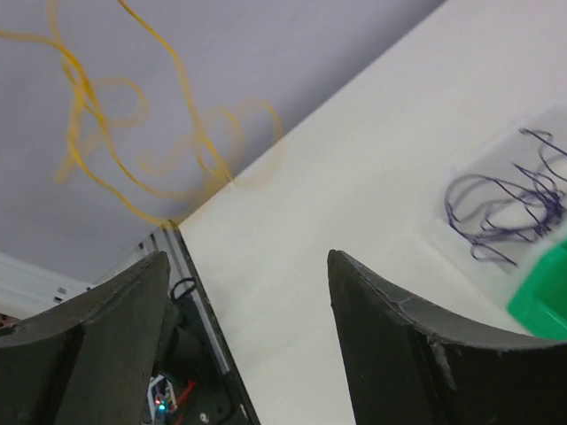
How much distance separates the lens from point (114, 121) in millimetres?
608

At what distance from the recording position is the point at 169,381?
49.4 centimetres

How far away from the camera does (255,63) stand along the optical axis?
664 millimetres

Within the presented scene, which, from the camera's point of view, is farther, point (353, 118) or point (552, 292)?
point (353, 118)

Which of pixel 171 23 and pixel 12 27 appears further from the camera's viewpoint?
pixel 171 23

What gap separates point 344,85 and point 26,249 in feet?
2.213

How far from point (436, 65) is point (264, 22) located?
0.938 feet

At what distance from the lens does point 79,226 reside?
674 millimetres

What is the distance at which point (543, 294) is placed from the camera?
0.337m

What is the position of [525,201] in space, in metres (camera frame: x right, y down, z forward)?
(0.251, -0.011, 0.420)

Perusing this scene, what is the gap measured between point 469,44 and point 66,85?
62.4 cm

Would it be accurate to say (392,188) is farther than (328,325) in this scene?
Yes

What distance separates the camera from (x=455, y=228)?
0.404 meters

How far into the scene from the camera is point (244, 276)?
56.1 centimetres

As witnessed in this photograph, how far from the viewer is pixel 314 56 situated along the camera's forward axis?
0.708 m

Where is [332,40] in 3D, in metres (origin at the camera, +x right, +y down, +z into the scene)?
(0.088, -0.314, 0.707)

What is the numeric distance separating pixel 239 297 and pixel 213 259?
10.0 cm
